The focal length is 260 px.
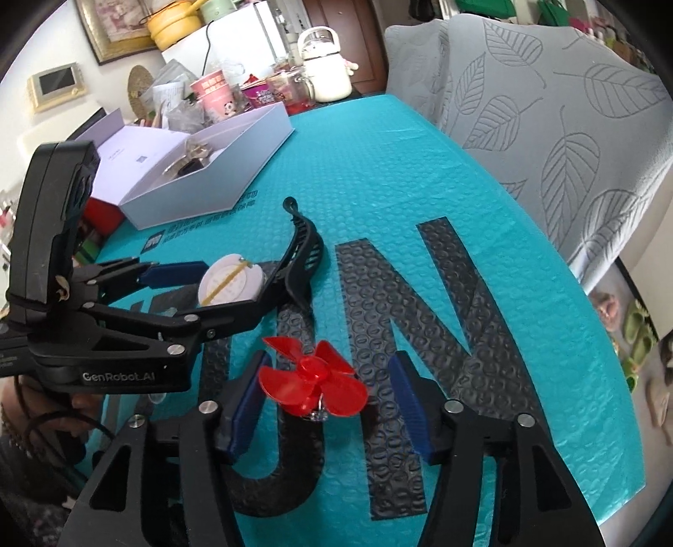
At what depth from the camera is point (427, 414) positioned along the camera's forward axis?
72 millimetres

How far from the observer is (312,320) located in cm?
15.4

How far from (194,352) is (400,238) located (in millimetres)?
144

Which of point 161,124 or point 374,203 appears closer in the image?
point 374,203

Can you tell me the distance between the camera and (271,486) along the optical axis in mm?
99

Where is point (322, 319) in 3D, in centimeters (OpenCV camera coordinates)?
(-0.5, 1.9, 15.3)

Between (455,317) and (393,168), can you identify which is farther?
(393,168)

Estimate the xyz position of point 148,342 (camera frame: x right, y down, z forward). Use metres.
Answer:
(-0.074, 0.023, 0.084)

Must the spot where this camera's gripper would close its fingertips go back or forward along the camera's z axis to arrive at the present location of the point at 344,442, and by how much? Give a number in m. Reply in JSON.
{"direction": "back", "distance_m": 0.022}

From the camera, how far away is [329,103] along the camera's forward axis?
18.85 inches

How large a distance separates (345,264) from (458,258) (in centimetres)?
7.4

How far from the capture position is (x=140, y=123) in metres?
0.414

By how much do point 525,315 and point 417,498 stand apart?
0.346 ft

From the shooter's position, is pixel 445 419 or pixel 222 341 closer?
pixel 445 419

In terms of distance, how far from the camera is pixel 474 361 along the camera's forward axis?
109 mm

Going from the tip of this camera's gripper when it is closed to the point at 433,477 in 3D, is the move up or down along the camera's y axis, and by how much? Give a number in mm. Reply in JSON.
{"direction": "down", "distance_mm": 45}

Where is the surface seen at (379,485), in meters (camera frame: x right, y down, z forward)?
(0.021, 0.087, 0.088)

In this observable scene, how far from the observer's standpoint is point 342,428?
11.2 cm

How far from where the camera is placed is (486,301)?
12.5 centimetres

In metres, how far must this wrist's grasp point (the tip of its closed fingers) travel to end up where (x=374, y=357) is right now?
0.022

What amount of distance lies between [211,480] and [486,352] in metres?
0.125

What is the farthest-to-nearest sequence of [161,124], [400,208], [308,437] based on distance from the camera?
[161,124], [400,208], [308,437]

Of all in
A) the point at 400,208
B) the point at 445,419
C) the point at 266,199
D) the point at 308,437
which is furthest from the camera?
the point at 266,199

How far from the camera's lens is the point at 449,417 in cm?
6.9

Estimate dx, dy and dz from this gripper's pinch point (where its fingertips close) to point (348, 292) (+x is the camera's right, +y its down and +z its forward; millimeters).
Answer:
(9, -33, 30)

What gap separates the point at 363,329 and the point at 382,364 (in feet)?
0.077

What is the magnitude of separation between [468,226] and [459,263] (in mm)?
35
